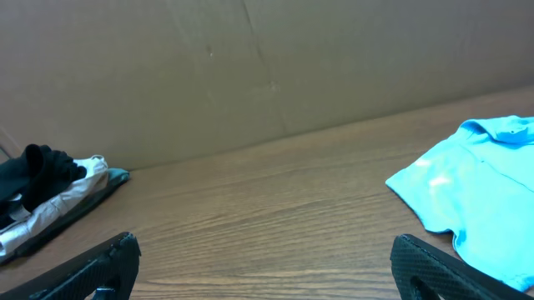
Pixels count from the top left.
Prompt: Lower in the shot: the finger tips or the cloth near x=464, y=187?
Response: the finger tips

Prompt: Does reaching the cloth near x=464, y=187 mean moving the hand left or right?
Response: right

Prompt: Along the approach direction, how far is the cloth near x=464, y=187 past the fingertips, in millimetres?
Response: 216 millimetres

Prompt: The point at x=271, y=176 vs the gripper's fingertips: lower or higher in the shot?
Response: higher

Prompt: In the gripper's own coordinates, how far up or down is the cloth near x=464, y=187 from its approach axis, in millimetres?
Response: 112 millimetres down

